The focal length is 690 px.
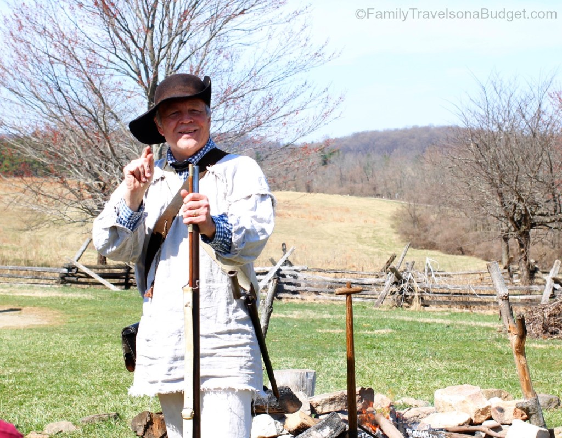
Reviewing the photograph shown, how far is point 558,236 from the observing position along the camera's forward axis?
78.6 ft

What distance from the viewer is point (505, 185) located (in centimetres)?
1872

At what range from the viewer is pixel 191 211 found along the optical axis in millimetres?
2186

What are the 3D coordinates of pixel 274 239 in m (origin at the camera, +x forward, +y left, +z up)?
(47.62, 0.47, -1.42)

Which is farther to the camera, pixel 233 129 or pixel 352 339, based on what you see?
pixel 233 129

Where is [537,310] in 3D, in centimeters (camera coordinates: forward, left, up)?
(1236, -459, -165)

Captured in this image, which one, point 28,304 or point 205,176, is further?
point 28,304

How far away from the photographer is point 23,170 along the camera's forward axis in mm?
17016

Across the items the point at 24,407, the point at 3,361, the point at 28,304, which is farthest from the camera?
the point at 28,304

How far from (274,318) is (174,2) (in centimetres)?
704

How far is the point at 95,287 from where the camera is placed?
23516 millimetres

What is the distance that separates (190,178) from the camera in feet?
7.60

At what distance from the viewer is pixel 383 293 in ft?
62.5

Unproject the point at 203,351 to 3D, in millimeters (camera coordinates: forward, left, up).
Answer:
(2414, 272, -462)

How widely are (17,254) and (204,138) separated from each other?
29145 millimetres

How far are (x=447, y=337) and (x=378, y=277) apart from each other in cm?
960

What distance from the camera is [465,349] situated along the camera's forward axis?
10.6 meters

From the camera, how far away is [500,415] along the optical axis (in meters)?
4.78

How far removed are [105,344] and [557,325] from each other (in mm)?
7684

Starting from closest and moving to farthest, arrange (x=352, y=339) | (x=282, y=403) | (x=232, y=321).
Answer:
(x=232, y=321)
(x=352, y=339)
(x=282, y=403)

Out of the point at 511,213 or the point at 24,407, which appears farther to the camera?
the point at 511,213

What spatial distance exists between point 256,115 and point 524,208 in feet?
27.7

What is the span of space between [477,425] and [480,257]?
3991 cm
